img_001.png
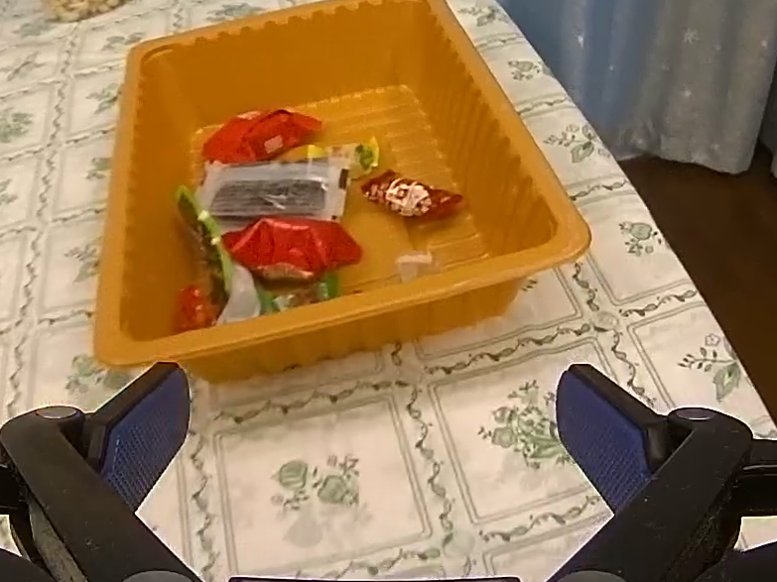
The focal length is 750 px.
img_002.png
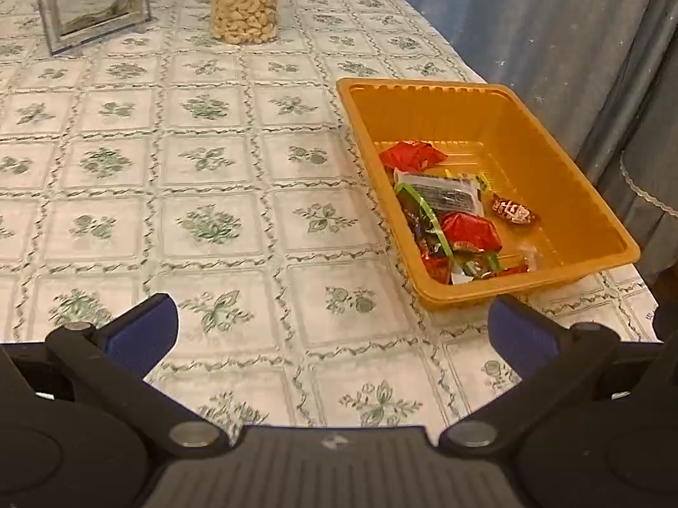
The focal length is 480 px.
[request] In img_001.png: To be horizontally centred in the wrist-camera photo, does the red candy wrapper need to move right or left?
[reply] Right
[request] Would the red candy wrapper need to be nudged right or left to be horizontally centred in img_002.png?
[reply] Left
